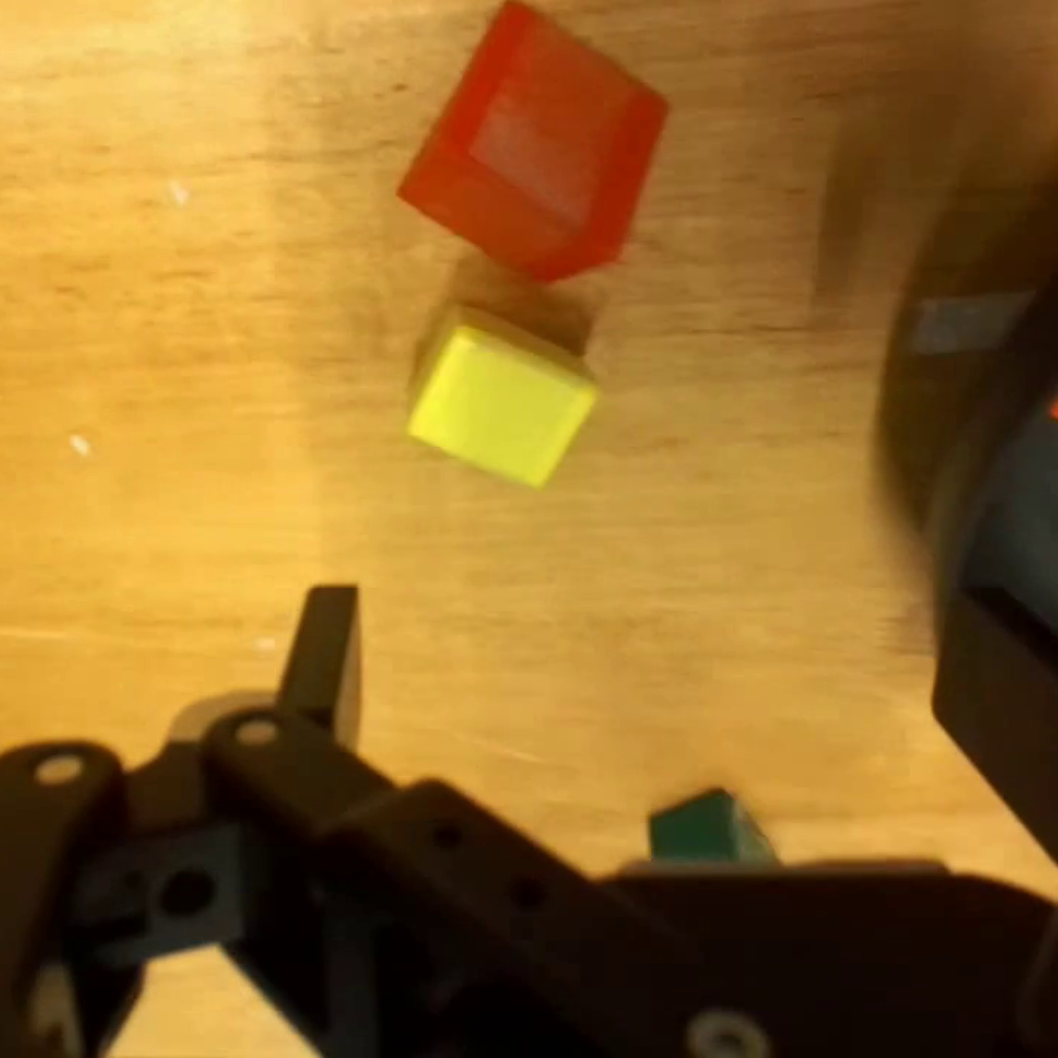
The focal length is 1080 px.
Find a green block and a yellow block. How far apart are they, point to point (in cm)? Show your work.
Green block: pixel (701, 832), depth ≈ 32.4 cm
Yellow block: pixel (504, 387), depth ≈ 22.7 cm
Offset in the image plane ≈ 13.6 cm
Depth offset = 32.4 − 22.7 = 9.7 cm
Distance = √(offset in the image plane² + depth offset²) = √(13.6² + 9.7²) = 16.7 cm
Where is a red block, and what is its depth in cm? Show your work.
Pixel: (531, 163)
Edge pixels: (489, 255), (601, 55)
Span in pixels = √((601 − 489)² + (255 − 55)²) = 229 px
True span ≈ 4.5 cm
Distance from the camera = focal length × true span ÷ span in pixels = 1080 × 4.5 ÷ 229 = 21.2 cm
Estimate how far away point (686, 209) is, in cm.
23.5
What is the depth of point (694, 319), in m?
0.249
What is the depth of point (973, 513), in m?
0.209
